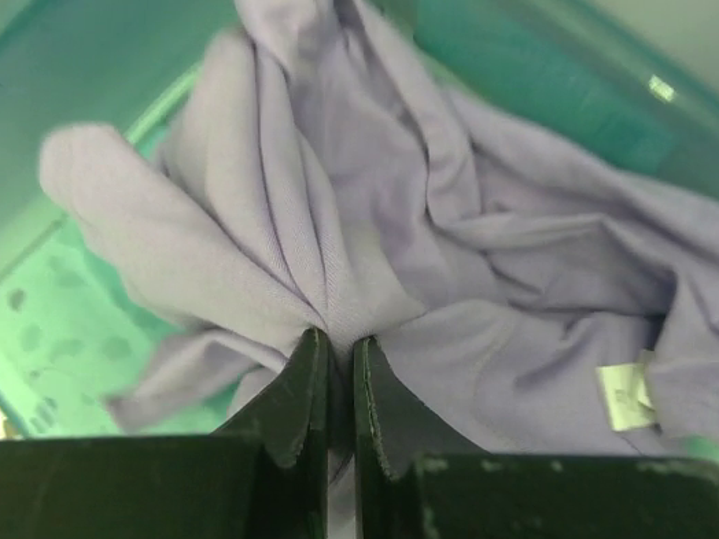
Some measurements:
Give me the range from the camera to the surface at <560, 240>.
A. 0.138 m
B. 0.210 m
B

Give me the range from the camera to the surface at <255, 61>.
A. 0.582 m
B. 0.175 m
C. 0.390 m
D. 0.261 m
B

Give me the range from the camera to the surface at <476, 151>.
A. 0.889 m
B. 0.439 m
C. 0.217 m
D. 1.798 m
C

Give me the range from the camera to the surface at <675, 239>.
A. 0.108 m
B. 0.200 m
B

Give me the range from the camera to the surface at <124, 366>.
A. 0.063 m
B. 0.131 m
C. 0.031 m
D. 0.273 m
D

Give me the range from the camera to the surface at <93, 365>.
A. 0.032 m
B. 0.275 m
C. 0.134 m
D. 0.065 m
B

